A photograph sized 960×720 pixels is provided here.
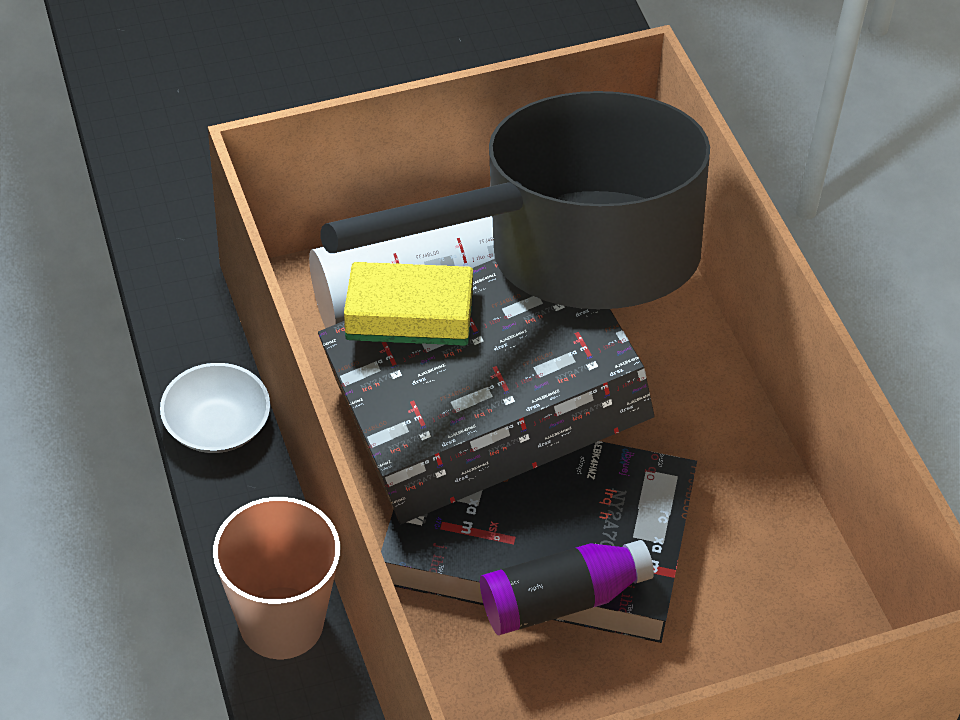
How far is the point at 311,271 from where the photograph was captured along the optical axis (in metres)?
1.791

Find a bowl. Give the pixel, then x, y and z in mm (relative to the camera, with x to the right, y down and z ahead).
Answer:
[215, 407], at (-216, 39, 1738)

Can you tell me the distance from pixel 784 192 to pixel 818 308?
4.097 feet

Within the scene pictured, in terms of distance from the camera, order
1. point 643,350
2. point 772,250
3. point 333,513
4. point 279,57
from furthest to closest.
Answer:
point 279,57 > point 643,350 > point 772,250 > point 333,513

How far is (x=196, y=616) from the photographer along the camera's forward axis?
7.904ft

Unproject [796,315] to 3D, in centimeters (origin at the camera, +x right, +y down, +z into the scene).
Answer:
(24.7, -3.5, 166.5)

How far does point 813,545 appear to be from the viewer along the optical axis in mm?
1679

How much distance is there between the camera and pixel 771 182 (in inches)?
112.46

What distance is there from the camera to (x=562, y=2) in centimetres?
205.7

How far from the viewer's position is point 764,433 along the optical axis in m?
1.744

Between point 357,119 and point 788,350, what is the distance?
0.397 meters

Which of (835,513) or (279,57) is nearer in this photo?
(835,513)

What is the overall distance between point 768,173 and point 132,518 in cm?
98.1

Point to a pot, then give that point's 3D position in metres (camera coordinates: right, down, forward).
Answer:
[579, 168], at (0.081, -0.157, 1.743)

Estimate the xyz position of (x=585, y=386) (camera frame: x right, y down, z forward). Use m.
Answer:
(0.079, 0.020, 1.607)

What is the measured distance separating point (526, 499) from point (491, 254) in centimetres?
22.5

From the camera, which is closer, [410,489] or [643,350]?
[410,489]

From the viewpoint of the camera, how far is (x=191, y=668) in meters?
2.368

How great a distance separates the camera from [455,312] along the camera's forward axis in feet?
5.355
